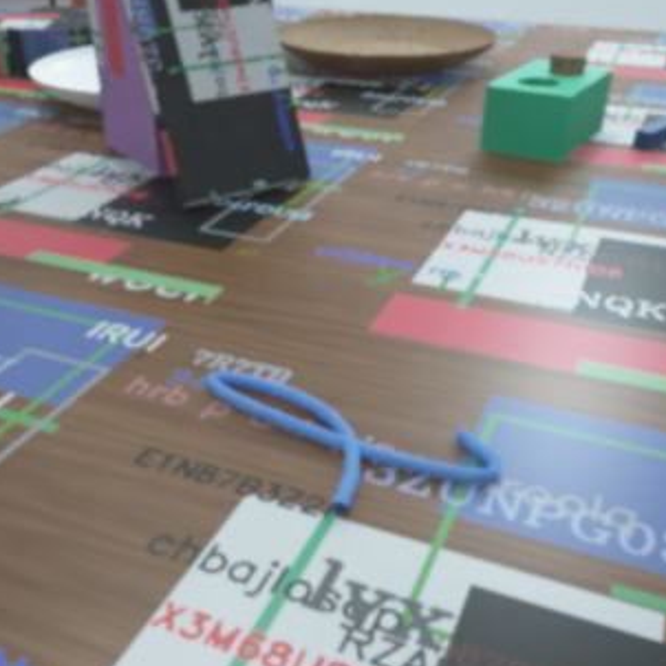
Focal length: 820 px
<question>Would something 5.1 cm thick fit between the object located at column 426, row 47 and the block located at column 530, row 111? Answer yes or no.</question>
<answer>Yes.</answer>
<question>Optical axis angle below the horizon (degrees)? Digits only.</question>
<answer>29</answer>
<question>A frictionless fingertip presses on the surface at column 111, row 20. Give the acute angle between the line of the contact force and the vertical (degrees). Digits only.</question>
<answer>90</answer>
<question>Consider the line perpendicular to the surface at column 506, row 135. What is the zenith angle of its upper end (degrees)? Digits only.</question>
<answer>90</answer>
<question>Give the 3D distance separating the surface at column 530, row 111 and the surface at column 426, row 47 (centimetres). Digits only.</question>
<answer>31.6</answer>
